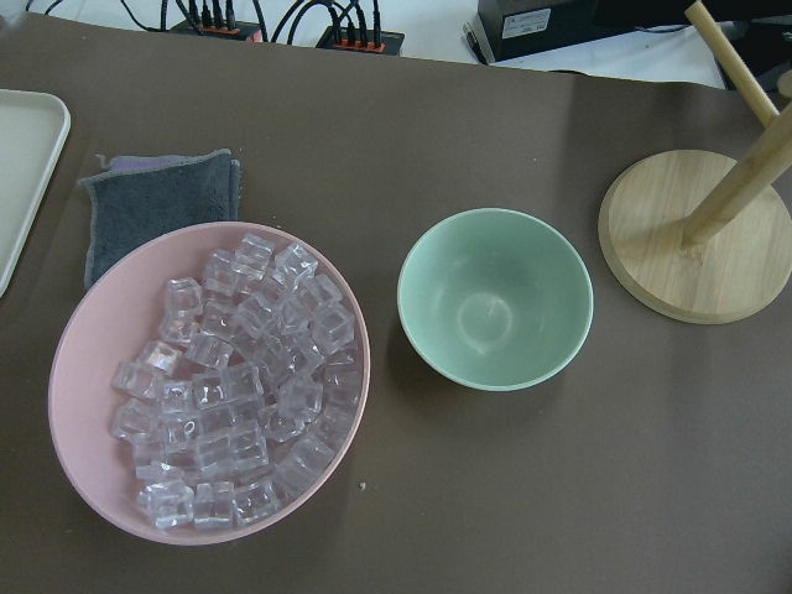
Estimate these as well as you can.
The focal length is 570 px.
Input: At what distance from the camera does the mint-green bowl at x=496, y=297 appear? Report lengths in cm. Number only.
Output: 44
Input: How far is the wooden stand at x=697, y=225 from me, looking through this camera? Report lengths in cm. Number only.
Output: 43
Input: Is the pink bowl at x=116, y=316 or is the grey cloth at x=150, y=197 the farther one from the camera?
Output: grey cloth
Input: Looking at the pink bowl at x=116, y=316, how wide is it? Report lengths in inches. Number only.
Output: 8
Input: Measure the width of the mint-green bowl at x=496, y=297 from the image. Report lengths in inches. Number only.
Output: 5
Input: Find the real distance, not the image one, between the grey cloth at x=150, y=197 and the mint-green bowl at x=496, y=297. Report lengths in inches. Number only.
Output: 12
